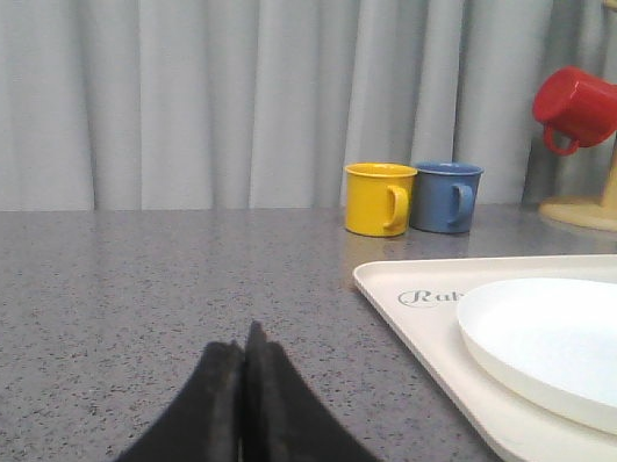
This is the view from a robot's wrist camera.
1. how wide would u say the yellow mug @ (378, 186) is
Answer in cm. Return JSON.
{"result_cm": 7.1}
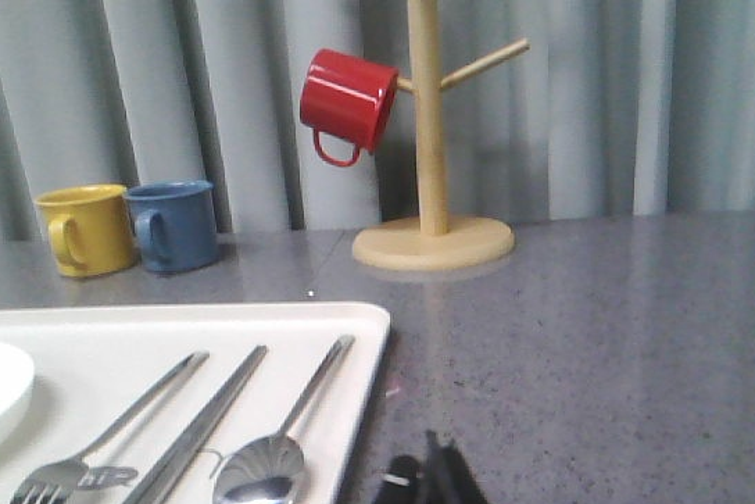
2. how wide would u say the red mug @ (347, 96) is
Answer in cm. Return JSON.
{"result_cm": 7.2}
